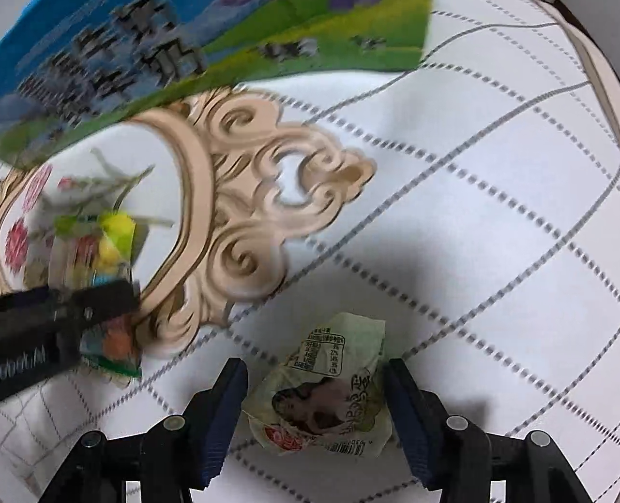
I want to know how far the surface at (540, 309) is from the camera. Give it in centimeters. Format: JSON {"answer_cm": 9.8}
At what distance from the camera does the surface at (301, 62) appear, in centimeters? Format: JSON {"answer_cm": 13.6}
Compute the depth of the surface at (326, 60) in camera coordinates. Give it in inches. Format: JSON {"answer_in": 5.3}
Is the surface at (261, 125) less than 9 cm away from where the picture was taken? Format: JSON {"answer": false}
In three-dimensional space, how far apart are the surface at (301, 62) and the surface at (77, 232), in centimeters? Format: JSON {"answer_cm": 14.5}
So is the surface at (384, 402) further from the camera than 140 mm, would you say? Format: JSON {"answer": false}
